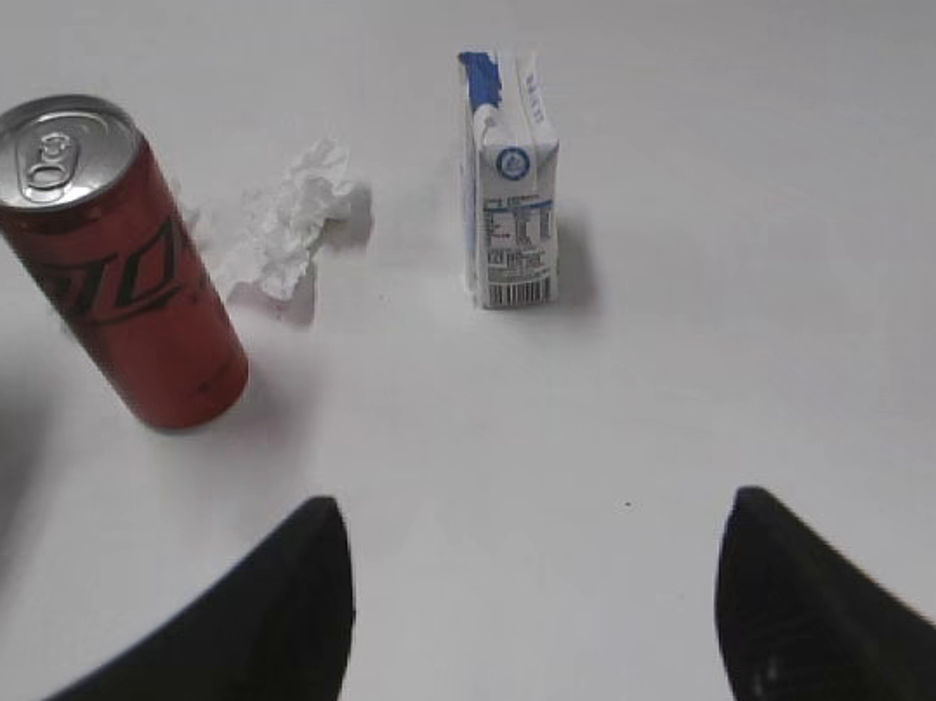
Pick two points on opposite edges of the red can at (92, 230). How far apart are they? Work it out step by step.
Physical span ≈ 14.6 cm
Edges: (32, 101), (185, 429)
Apparent span = sqrt((185 - 32)^2 + (429 - 101)^2) = 362 px
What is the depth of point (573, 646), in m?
0.337
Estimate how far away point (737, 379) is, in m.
0.408
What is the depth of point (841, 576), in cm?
9.3
